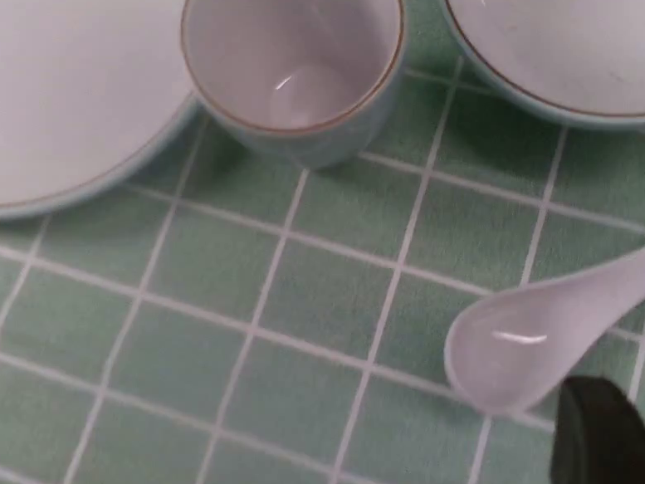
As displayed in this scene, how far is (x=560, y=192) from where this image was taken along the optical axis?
0.290 meters

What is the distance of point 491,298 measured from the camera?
281mm

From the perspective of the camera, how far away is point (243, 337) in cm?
29.5

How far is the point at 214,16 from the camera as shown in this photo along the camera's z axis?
0.255 metres

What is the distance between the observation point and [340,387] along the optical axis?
11.24 inches

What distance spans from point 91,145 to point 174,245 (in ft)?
0.170

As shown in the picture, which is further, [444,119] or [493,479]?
[444,119]

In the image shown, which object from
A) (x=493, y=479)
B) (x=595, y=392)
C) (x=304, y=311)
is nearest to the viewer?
(x=595, y=392)

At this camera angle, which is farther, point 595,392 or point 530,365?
point 530,365

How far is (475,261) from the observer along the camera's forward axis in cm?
28.9

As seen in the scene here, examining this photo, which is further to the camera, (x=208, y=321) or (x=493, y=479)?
(x=208, y=321)

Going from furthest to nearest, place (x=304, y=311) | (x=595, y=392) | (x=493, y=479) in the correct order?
(x=304, y=311)
(x=493, y=479)
(x=595, y=392)

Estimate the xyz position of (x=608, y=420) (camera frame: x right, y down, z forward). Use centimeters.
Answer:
(3.8, 2.4, 9.8)

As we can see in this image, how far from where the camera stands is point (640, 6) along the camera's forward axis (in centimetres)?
30.1

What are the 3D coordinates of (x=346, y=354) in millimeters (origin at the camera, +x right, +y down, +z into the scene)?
(9, 43, 288)

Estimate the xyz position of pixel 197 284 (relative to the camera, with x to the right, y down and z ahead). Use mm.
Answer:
(-49, 17, 302)

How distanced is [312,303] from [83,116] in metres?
0.123

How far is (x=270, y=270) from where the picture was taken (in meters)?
0.300

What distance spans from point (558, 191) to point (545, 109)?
40mm

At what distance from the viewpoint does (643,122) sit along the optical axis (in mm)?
255

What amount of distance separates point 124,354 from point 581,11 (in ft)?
0.758

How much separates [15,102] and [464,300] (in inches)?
7.96

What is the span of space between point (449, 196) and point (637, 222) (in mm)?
73
